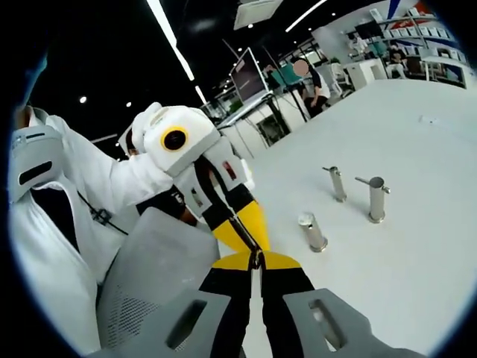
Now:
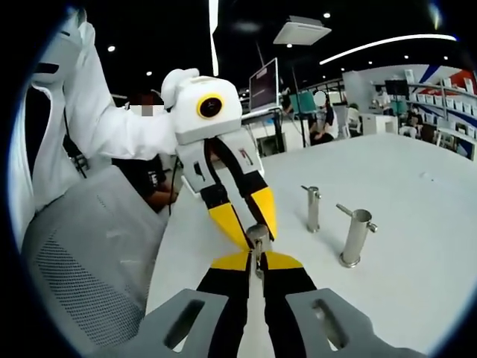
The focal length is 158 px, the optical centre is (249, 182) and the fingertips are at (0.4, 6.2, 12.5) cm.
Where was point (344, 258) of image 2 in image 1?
[372, 216]
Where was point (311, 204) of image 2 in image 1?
[335, 181]
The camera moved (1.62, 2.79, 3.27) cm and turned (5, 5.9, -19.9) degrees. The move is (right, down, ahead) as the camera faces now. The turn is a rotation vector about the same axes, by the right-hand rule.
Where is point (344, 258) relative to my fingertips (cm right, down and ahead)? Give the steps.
Match in image 1: (372, 216)
Lens distortion: too large to triangulate
Estimated depth ≈ 13.2 cm
Right of the camera ≈ 10.2 cm
Down from the camera ≈ 8.1 cm
From the fingertips = (right, down, depth) − fingertips = (10.2, 8.1, 13.2) − (0.4, 6.2, 12.5) = (9.8, 1.9, 0.7) cm
Between the fingers? no
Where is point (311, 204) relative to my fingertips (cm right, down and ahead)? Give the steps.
Match in image 1: (335, 181)
Lens distortion: too large to triangulate
Estimated depth ≈ 17.9 cm
Right of the camera ≈ 7.5 cm
Down from the camera ≈ 2.7 cm
From the fingertips = (right, down, depth) − fingertips = (7.5, 2.7, 17.9) − (0.4, 6.2, 12.5) = (7.1, -3.5, 5.4) cm
Between the fingers? no
